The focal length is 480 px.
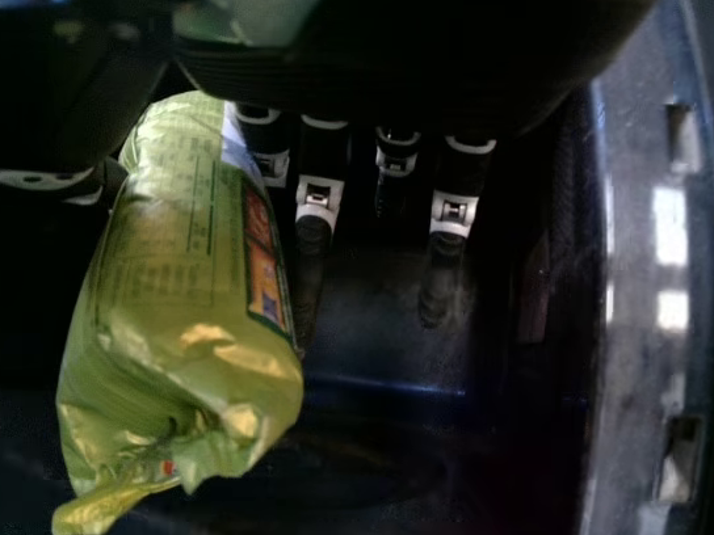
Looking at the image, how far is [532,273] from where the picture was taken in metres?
0.239

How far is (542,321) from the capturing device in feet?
0.641

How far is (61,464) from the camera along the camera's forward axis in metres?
0.150

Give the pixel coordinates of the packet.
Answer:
(180,315)

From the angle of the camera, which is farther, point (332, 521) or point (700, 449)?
point (332, 521)

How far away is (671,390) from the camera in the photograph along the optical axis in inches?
4.31

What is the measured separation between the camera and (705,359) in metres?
0.108

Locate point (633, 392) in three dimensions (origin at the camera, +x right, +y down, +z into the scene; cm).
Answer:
(7.2, 3.4, 11.2)

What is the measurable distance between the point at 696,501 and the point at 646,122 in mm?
109

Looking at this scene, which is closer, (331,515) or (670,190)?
(670,190)

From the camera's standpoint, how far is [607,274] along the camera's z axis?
0.389ft

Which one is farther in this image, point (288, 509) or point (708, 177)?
point (288, 509)

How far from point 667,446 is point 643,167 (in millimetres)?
78

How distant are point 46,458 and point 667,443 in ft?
0.675

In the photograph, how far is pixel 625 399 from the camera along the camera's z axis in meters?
0.112

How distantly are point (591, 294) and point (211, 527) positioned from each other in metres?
0.133

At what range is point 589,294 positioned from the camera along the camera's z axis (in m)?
0.127

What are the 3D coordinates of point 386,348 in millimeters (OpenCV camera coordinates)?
(24, 67, 397)
